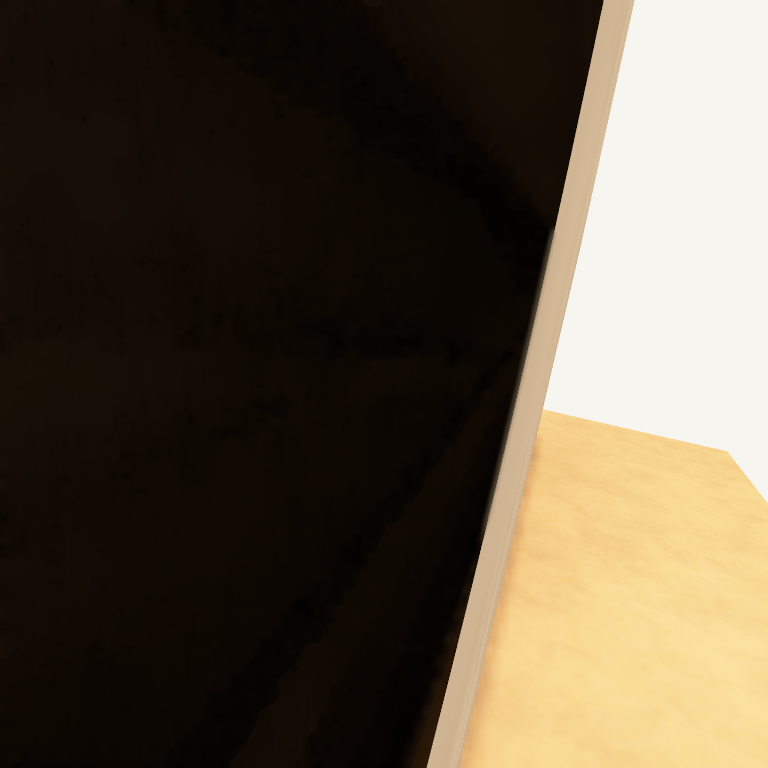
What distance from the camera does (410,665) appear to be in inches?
36.91

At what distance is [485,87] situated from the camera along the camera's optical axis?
1.221ft

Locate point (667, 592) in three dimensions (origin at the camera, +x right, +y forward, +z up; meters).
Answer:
(0.850, 1.920, -0.625)

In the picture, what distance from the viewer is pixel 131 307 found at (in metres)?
0.157

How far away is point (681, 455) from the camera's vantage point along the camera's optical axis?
342.0cm

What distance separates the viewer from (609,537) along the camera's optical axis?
223.8 centimetres

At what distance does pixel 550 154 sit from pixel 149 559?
1.697 feet

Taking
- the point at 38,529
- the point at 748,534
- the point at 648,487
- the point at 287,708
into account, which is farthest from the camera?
the point at 648,487

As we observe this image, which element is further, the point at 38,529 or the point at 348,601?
the point at 348,601

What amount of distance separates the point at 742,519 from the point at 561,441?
35.88 inches

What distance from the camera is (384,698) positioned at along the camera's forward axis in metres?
0.749

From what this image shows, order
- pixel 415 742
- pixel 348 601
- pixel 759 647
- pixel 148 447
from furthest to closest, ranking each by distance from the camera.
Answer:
pixel 759 647 > pixel 415 742 > pixel 348 601 > pixel 148 447

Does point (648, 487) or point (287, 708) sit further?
point (648, 487)

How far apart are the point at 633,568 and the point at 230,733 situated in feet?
6.550

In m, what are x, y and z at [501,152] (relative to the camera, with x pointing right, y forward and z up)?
(0.110, 0.601, 0.217)

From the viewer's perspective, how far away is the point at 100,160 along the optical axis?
0.448ft

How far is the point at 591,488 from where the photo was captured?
2692 mm

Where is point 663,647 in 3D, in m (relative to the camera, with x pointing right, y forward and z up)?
(0.713, 1.634, -0.672)

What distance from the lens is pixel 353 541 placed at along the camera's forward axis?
0.431 metres

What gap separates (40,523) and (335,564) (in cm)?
27.2

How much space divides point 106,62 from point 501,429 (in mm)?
1782

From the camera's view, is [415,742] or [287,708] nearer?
[287,708]

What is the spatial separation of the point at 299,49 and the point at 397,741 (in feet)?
3.406
